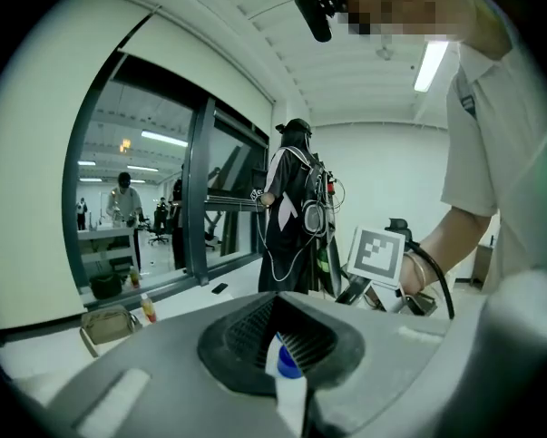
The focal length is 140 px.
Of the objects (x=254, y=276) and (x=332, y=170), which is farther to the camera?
(x=332, y=170)

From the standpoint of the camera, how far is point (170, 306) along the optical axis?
678mm

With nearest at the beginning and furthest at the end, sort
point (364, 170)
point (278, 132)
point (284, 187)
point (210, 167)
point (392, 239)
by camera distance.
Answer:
point (392, 239), point (284, 187), point (210, 167), point (278, 132), point (364, 170)

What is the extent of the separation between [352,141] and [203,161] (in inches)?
94.11

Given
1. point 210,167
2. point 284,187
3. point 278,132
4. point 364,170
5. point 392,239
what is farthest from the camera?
point 364,170

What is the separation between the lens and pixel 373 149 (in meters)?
1.873

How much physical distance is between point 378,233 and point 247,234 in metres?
1.761

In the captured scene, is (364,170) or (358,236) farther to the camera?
(364,170)

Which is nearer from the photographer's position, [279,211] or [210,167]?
[279,211]

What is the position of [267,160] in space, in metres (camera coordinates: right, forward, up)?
(-0.083, 1.712, 0.775)

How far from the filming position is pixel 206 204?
1015 mm

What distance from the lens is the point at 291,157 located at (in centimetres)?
72.0

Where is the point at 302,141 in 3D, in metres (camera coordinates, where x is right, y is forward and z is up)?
(0.181, 0.782, 0.484)

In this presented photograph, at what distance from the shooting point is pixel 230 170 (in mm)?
1250

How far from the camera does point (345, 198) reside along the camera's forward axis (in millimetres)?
2173

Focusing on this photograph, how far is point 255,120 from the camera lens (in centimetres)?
135.6

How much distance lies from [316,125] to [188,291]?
9.922 feet

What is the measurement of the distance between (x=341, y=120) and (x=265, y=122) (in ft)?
4.922

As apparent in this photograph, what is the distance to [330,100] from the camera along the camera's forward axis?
5.710 feet

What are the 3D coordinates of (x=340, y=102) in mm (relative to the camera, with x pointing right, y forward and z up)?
(1105, 1730, 1949)

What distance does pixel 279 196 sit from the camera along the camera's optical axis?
2.401 ft

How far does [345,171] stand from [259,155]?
150.5 cm

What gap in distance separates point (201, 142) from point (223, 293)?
1.169 metres
